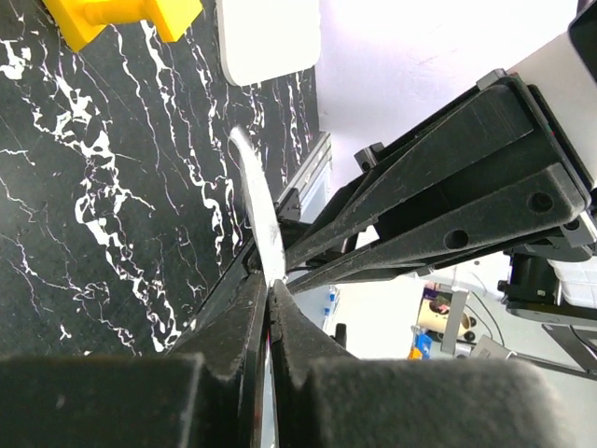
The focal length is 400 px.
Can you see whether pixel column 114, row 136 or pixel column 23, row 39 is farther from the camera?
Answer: pixel column 114, row 136
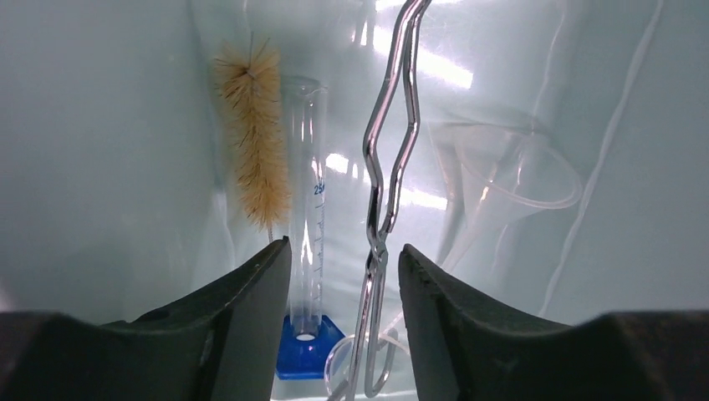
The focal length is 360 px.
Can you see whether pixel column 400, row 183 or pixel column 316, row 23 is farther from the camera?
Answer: pixel column 400, row 183
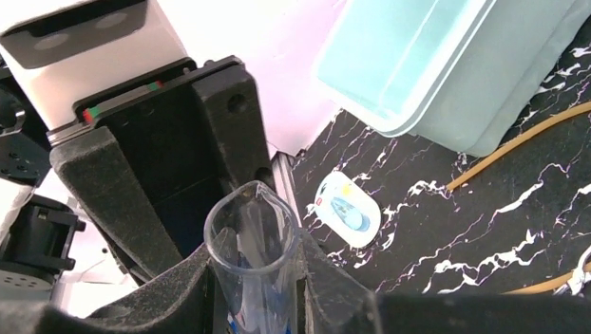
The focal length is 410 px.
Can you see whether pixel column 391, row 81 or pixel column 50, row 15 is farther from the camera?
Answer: pixel column 391, row 81
